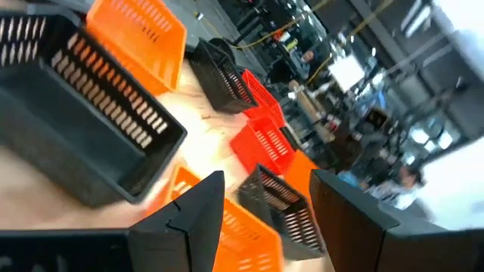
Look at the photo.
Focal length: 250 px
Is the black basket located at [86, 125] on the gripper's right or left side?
left
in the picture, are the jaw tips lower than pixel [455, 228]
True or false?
False
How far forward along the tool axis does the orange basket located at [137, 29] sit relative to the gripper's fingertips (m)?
0.301
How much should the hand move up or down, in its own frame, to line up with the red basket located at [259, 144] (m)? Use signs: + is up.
-0.099
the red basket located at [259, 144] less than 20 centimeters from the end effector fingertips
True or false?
False
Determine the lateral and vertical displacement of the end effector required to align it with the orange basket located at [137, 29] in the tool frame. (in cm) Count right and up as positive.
-17.2, 8.5
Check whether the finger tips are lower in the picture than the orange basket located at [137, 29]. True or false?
True
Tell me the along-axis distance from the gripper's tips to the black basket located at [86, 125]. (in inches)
4.9
